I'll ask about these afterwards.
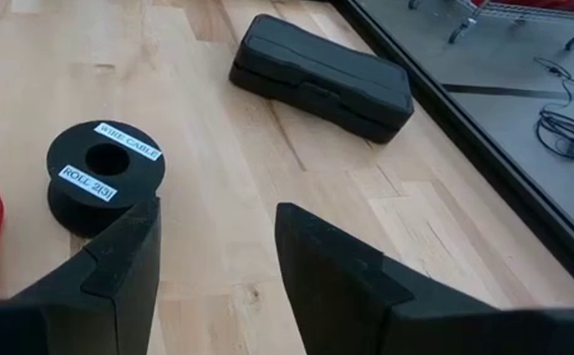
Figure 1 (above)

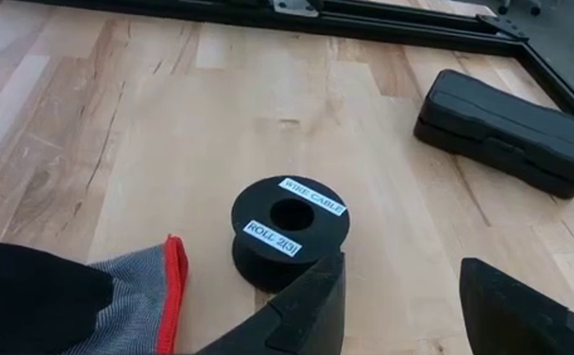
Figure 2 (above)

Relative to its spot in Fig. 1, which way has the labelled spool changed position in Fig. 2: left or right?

Right.

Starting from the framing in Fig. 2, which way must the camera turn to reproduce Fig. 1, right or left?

Right.

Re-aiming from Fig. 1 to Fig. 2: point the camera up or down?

Up.

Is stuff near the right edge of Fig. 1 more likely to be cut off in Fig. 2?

Yes.

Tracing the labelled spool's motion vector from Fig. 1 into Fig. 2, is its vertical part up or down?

Down.

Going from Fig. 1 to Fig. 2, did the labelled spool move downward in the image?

Yes.

